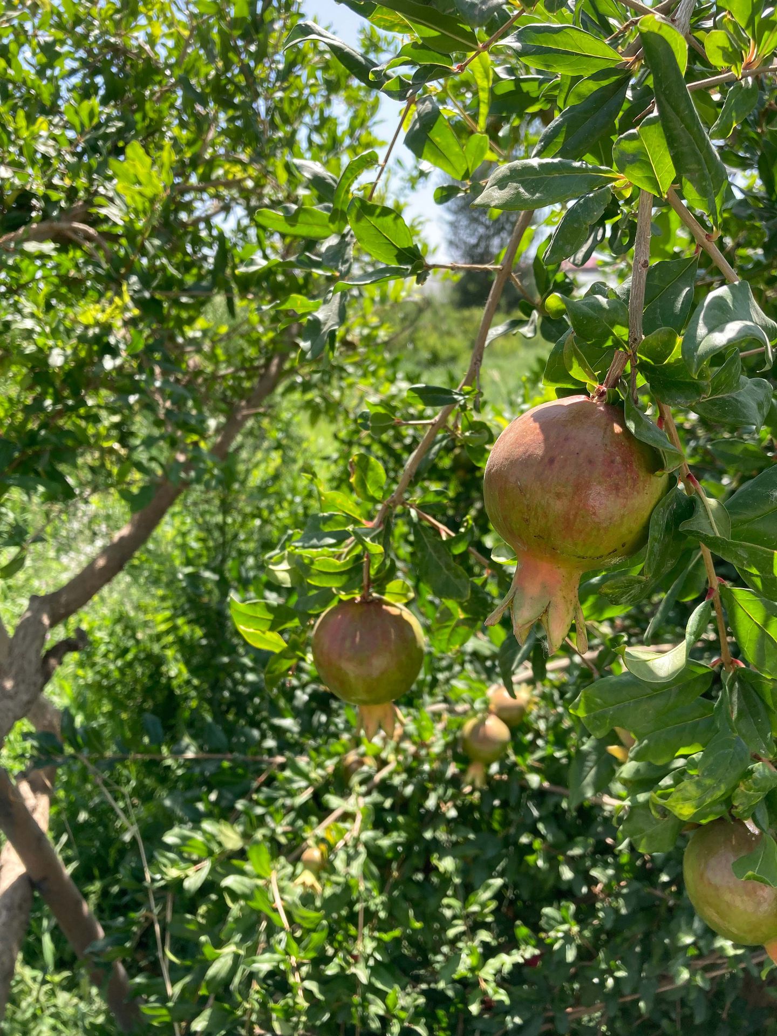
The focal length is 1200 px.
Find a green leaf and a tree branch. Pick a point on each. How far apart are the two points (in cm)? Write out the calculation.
Green leaf: at (683, 124), depth ≈ 43.6 cm
Tree branch: at (470, 371), depth ≈ 65.9 cm
Gap in the image plane ≈ 8.8 cm
Depth gap = 65.9 - 43.6 = 22.3 cm
Straight-line distance = √(gap in the image plane² + depth gap²) = √(8.8² + 22.3²) = 24.0 cm
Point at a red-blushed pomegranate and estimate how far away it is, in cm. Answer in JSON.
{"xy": [568, 505], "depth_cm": 43.3}
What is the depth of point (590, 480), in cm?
43.2
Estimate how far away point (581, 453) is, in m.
0.433
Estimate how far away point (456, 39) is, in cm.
54.5
